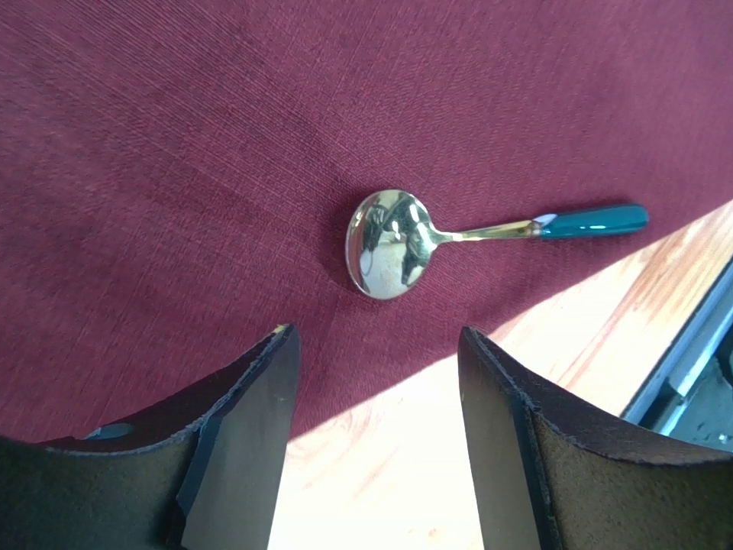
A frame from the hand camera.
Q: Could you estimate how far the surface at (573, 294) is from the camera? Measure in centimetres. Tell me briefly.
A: Roughly 25.7 cm.
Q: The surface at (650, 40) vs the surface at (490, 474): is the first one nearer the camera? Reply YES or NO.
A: NO
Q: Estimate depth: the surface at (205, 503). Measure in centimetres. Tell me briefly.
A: It's 7.2 cm away.
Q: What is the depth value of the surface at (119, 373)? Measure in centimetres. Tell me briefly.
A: Somewhere near 15.0 cm.
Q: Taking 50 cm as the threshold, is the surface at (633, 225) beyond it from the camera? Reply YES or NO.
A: NO
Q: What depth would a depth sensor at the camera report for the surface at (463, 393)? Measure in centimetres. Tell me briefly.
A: The depth is 13.9 cm.
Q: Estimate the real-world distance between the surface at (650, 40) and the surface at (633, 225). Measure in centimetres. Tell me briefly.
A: Straight line: 9.6 cm.
